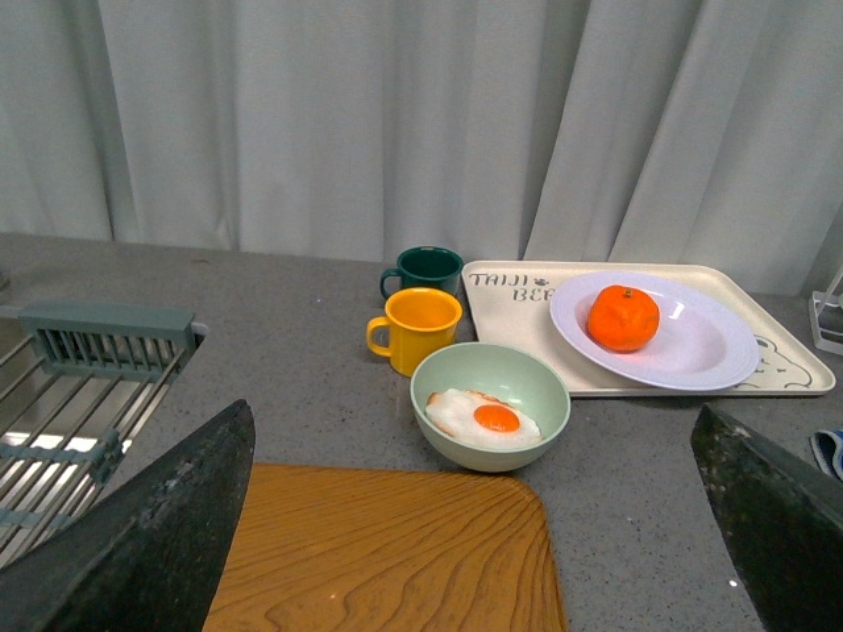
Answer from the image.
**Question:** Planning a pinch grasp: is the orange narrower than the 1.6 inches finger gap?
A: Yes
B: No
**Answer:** B

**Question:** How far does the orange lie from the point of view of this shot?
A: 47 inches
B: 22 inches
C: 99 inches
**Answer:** B

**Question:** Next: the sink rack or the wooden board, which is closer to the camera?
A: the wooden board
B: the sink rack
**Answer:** A

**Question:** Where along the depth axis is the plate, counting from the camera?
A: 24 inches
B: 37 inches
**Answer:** A

